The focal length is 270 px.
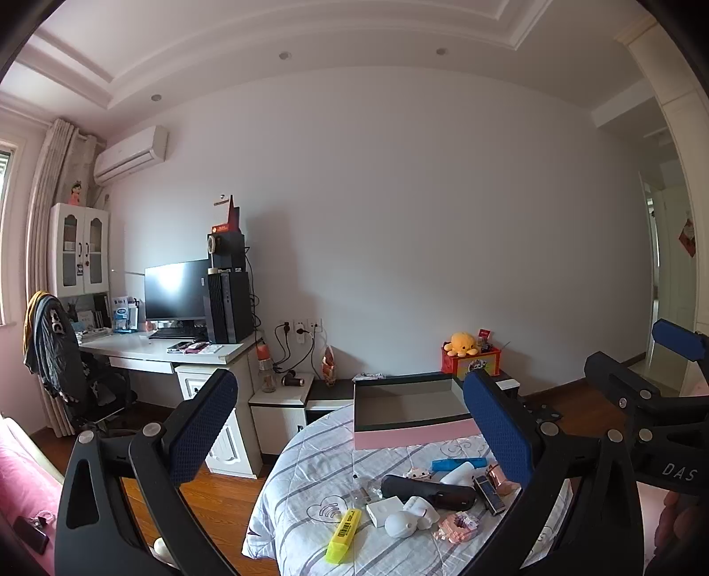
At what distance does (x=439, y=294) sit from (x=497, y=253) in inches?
19.45

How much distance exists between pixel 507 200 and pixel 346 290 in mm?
1265

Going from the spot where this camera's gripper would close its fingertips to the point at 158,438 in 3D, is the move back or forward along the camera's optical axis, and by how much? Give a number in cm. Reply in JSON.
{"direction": "back", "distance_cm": 7.0}

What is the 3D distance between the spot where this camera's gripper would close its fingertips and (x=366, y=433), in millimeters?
433

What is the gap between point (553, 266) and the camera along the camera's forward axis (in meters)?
1.579

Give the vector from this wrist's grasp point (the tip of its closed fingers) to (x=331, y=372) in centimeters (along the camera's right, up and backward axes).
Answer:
(-9.7, -43.2, -139.9)

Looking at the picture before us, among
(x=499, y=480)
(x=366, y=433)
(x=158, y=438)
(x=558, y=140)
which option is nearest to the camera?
(x=158, y=438)

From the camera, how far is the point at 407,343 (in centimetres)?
163.0

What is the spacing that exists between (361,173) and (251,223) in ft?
2.492

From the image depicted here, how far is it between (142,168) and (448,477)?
2582 mm

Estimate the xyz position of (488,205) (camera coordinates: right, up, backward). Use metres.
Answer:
(0.923, 0.567, -1.574)

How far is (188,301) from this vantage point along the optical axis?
1.475m

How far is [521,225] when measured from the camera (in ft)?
5.164

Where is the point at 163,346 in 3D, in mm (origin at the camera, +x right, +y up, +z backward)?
(-1041, -310, -1257)

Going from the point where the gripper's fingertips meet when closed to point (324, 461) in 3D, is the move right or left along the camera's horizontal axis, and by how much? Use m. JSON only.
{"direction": "left", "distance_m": 0.046}

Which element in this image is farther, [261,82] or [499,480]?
[261,82]

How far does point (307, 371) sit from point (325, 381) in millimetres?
144

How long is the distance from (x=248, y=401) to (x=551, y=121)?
306.4cm

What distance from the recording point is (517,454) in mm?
63

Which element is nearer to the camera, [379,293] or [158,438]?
[158,438]

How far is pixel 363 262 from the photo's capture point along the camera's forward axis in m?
1.608

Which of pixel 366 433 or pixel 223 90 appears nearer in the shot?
pixel 366 433

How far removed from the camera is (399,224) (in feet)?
5.228

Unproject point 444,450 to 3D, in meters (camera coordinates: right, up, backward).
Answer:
(0.190, -0.315, -0.450)

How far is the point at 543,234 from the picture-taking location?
1571 millimetres

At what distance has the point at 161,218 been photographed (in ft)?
5.337

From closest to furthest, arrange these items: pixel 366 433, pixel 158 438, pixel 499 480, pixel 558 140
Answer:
1. pixel 158 438
2. pixel 499 480
3. pixel 366 433
4. pixel 558 140
